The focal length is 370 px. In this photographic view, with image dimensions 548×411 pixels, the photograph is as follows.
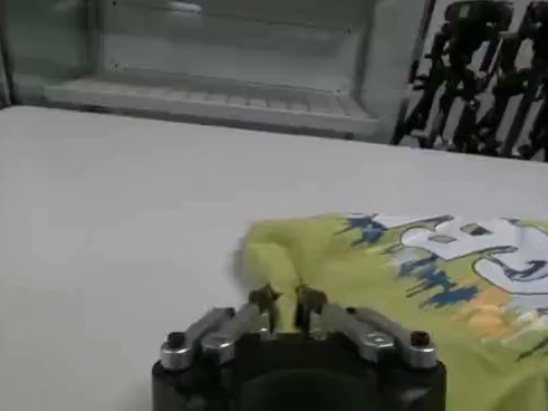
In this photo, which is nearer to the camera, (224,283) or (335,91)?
(224,283)

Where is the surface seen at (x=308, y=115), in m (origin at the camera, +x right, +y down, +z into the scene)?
(0.091, -0.239, 0.987)

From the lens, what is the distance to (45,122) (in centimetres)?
48.6

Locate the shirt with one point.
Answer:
[442,290]

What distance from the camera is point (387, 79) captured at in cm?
99.3

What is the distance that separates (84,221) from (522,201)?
18.47 inches

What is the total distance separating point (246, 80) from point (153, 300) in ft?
3.943

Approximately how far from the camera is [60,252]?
248mm

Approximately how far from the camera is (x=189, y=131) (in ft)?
1.736

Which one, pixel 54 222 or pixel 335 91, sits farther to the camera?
pixel 335 91

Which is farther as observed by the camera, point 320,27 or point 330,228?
point 320,27

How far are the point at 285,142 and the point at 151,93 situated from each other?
2.111ft

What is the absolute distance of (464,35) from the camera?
1.057 meters

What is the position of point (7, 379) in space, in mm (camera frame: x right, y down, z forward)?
(-121, 79, 162)

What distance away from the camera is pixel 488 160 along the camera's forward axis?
576 millimetres

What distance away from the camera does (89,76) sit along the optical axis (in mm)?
1150

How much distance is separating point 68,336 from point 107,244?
8.9 cm

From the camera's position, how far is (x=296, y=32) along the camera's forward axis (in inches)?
49.31
